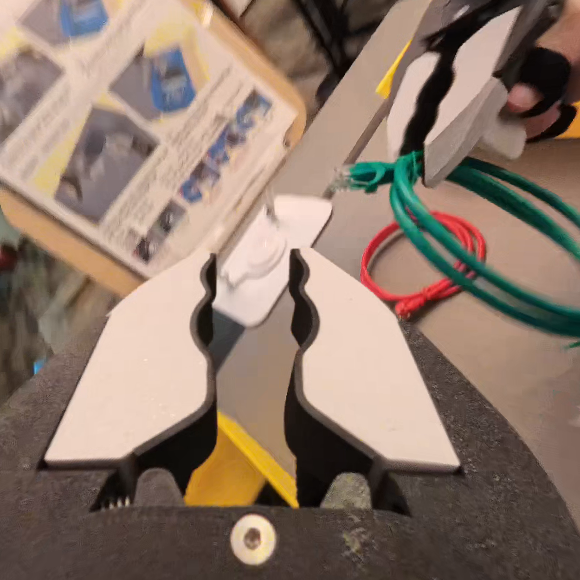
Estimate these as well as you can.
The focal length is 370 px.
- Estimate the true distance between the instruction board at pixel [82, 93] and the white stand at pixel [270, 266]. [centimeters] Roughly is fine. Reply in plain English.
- The segment joining the instruction board at pixel [82, 93] and the white stand at pixel [270, 266] has a length of 33 centimetres.
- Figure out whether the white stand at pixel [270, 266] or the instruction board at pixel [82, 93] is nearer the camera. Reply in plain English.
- Between the instruction board at pixel [82, 93] and the white stand at pixel [270, 266], the lens is nearest to the instruction board.
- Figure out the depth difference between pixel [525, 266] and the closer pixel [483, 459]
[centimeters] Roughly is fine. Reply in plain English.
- The distance from the camera to pixel [525, 266] minus the distance to pixel [483, 459] comes out to 30 centimetres.
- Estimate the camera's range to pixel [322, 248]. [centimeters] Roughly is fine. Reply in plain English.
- The distance from the camera to pixel [322, 248] is 54 centimetres.
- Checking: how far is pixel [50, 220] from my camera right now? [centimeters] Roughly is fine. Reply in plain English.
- In camera coordinates, pixel [50, 220] has a depth of 38 centimetres.
